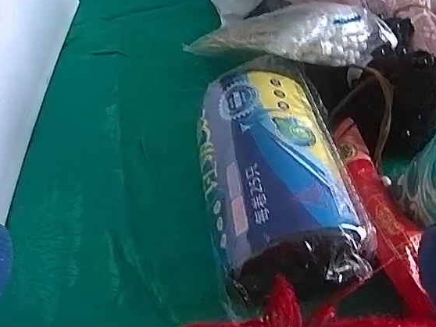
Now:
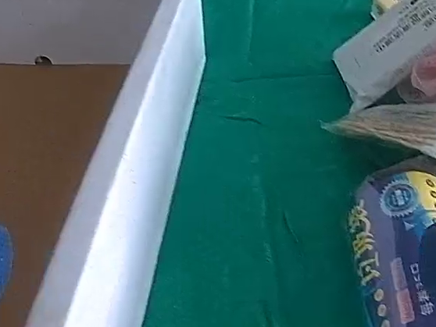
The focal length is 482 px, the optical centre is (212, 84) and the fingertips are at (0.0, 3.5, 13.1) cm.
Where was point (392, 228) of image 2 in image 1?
[230, 132]
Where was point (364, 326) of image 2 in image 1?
[210, 245]
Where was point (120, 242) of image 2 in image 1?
out of view
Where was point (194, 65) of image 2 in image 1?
[61, 7]
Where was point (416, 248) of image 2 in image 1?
[251, 150]
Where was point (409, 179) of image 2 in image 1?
[249, 79]
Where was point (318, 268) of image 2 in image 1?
[171, 189]
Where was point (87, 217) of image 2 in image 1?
out of view
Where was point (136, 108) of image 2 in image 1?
out of view
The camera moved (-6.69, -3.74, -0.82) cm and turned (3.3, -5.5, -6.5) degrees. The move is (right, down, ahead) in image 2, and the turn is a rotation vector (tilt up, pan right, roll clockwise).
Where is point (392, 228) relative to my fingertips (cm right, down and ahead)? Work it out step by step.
In image 1: (230, 132)
Lens distortion: too large to triangulate
Estimated depth ~ 22.9 cm
Right of the camera ~ 9.3 cm
Down from the camera ~ 7.4 cm
From the fingertips = (right, down, depth) - fingertips = (9.3, 7.4, 22.9) - (0.0, 3.5, 13.1) = (9.3, 3.9, 9.8) cm
Is that point where the fingertips would close? no
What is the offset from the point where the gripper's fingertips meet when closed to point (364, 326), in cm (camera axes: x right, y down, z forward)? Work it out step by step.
In image 1: (210, 245)
Lens distortion: too large to triangulate
Estimated depth ~ 23.1 cm
Right of the camera ~ 8.3 cm
Down from the camera ~ 13.3 cm
From the fingertips = (right, down, depth) - fingertips = (8.3, 13.3, 23.1) - (0.0, 3.5, 13.1) = (8.3, 9.8, 10.0) cm
Is that point where the fingertips would close? no
